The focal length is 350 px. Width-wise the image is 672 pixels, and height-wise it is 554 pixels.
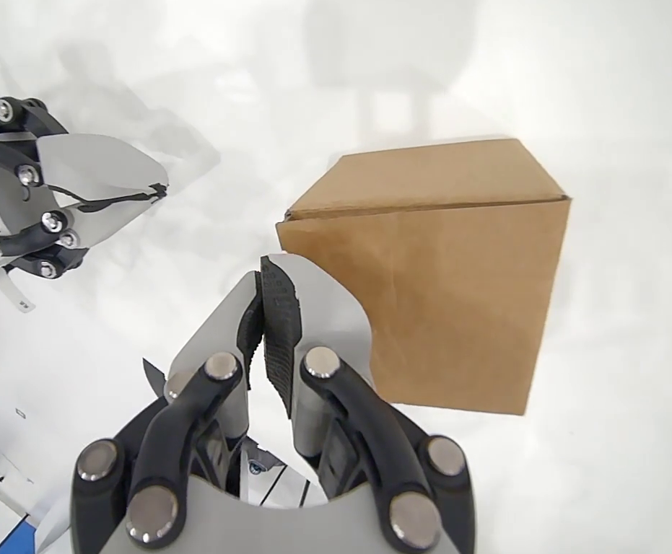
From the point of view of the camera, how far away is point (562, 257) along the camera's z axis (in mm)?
178

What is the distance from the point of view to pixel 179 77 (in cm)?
18.2

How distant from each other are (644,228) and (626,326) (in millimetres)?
55

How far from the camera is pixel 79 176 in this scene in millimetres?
128

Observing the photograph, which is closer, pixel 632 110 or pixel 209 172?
pixel 632 110

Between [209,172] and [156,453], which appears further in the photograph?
[209,172]

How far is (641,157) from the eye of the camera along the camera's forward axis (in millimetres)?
148

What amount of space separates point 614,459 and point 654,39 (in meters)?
0.24

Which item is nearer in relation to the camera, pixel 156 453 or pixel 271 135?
pixel 156 453

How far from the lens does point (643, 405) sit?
0.21 meters

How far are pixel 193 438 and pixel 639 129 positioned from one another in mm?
194

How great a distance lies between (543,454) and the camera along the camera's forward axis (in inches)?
9.74

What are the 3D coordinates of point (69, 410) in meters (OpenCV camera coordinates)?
(-1.693, 0.849, 1.978)

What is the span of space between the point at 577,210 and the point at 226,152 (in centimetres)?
18.4

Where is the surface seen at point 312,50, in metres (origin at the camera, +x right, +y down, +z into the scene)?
(-0.011, -0.108, 0.159)

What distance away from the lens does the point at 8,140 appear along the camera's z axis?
134mm

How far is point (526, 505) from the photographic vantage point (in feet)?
0.92
